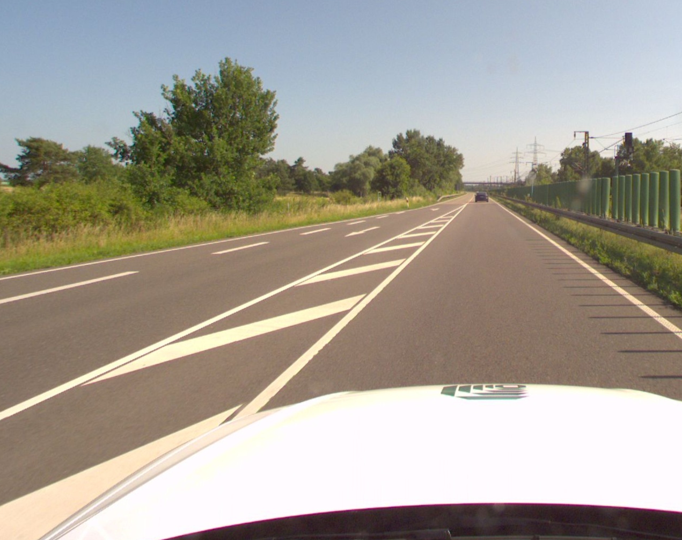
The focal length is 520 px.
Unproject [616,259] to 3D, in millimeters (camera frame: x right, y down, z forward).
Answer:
(5335, -99, 9314)

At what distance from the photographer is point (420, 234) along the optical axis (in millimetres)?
18523

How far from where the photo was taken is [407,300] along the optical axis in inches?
294

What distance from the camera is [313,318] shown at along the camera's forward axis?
6.76 m

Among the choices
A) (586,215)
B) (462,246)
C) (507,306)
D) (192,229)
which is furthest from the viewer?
(192,229)

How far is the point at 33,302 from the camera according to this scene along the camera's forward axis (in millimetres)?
9104

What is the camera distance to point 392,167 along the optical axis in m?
59.1

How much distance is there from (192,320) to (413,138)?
73234 mm

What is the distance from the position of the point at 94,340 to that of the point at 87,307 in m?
2.01

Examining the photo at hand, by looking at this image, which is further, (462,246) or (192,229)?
(192,229)

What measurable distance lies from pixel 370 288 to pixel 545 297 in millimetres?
2806

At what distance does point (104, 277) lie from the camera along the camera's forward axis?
1143cm

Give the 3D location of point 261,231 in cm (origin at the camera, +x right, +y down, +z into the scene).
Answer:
(-294, -160, 2229)

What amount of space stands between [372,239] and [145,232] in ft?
24.8

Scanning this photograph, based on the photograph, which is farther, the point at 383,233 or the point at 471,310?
the point at 383,233

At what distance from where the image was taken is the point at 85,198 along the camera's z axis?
18955 millimetres

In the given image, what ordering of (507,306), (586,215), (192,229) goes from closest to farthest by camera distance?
(507,306) < (586,215) < (192,229)

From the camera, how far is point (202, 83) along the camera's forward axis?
82.3ft

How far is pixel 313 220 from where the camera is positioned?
2721 cm

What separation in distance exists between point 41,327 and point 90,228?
12.8 meters

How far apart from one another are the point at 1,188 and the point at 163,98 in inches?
433

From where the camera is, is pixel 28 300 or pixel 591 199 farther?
pixel 591 199

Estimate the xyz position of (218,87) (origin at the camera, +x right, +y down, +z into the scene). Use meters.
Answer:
(-5.24, -8.07, 24.47)
